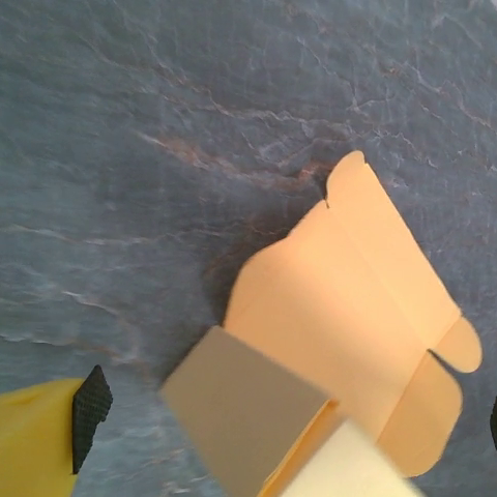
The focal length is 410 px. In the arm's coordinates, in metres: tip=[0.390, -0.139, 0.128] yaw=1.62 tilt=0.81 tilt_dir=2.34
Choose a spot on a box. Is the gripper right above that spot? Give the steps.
Box: at (348, 300)
Going straight down, the gripper lands at: (140, 337)
Gap right in the image ~ 0.130 m
Gap up in the image ~ 0.009 m
Image right, in the arm's axes = (cos(yaw), sin(yaw)) = (cos(1.62), sin(1.62)) = (-0.049, 0.999)
Image up, in the arm's axes = (-sin(yaw), cos(yaw)) = (-0.999, -0.049)
Move = gap right * image right + gap up * image up = 0.130 * (-0.049, 0.999) + 0.009 * (-0.999, -0.049) = (-0.015, 0.129) m
Target = tip + move = (0.390, -0.139) + (-0.015, 0.129) = (0.375, -0.010) m
Distance to move = sqrt((-0.015)**2 + 0.129**2) = 0.130 m
Lined up (within 0.02 m)? 0.130 >= 0.02, so no
